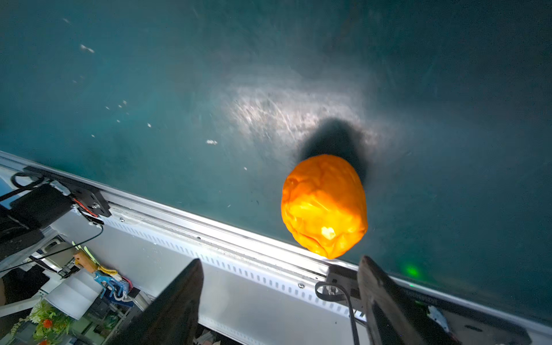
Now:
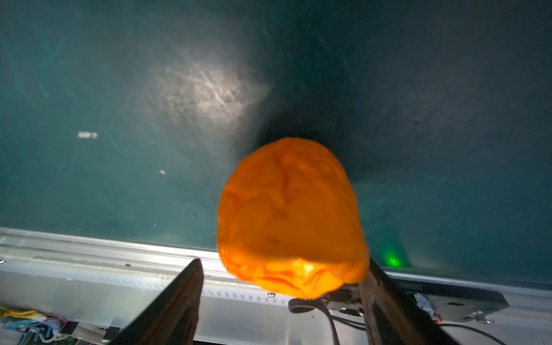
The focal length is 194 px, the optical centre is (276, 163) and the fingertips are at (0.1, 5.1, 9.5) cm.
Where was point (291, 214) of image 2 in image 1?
[323, 188]
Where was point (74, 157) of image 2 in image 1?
[198, 154]
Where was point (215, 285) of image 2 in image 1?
[257, 268]
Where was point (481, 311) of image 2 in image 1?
[504, 343]
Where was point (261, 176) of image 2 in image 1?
[309, 171]
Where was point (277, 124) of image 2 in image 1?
[320, 146]
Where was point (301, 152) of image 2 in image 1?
[332, 162]
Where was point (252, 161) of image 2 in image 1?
[304, 164]
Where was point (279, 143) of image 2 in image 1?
[320, 156]
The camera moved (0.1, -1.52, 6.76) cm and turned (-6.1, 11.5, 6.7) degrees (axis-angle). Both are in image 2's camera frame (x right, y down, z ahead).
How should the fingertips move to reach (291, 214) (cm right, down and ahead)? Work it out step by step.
Match in image 1: (323, 188)
Lens distortion: small
With the camera's turn undone = (323, 188) rotated by (6.1, -11.5, -6.7) degrees = (284, 164)
Shift in y = 164 - 214 = -50 px
Pixels from centre = 164 - 163 = 1 px
Depth = (focal length × move down - pixels from centre × move ahead) / shift = (194 × (-1.52) - 1 × 6.76) / (-50) = (-294.88 - 6.76) / (-50) = -301.64 / (-50) = 6.0 cm
Right of the camera = (x - centre x) × depth / focal length = (291 - 276) × 6.0 / 194 = 0.5 cm
Down from the camera = (y - centre y) × depth / focal length = (214 - 163) × 6.0 / 194 = 1.6 cm
From the fingertips = (right, down, depth) - fingertips = (0.5, 1.6, 6.0) - (0.1, 5.1, 9.5) = (0.4, -3.5, -3.5) cm
Is that point where the fingertips would close? no
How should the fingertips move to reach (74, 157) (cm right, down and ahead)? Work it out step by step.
Match in image 1: (198, 154)
Lens distortion: small
With the camera's turn undone = (198, 154) rotated by (6.1, -11.5, -6.7) degrees = (145, 144)
Shift in x = 145 - 74 = 71 px
Pixels from centre = 145 - 276 = -131 px
Depth = (focal length × move right - pixels from centre × move ahead) / shift = (194 × 0.1 - (-131) × 6.76) / 71 = (19.4 - (-885.56)) / 71 = 904.96 / 71 = 12.7 cm
Right of the camera = (x - centre x) × depth / focal length = (74 - 276) × 12.7 / 194 = -13.2 cm
Down from the camera = (y - centre y) × depth / focal length = (157 - 163) × 12.7 / 194 = -0.4 cm
From the fingertips = (right, down, depth) - fingertips = (-13.2, -0.4, 12.7) - (0.1, 5.1, 9.5) = (-13.3, -5.5, 3.2) cm
Is that point where the fingertips would close? no
